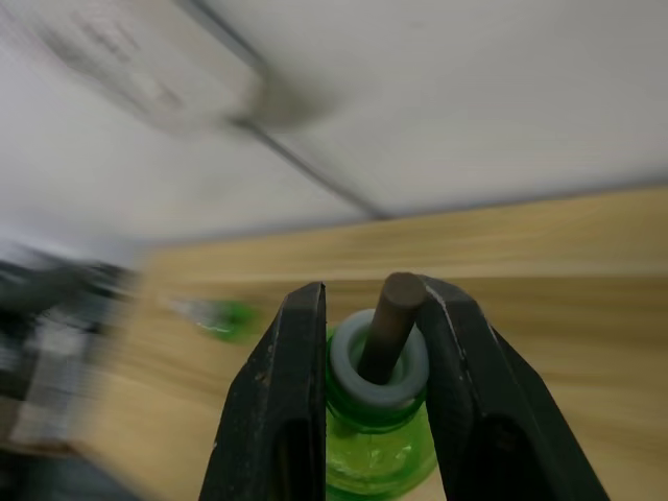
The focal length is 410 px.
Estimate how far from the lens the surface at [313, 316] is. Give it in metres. 0.078 metres
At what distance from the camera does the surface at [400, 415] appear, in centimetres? 7.9 centimetres
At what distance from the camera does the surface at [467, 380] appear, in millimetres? 64 millimetres
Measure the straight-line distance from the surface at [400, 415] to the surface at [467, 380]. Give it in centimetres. 2.0 centimetres
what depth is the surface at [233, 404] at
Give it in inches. 2.6 inches
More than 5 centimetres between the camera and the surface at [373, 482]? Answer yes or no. yes
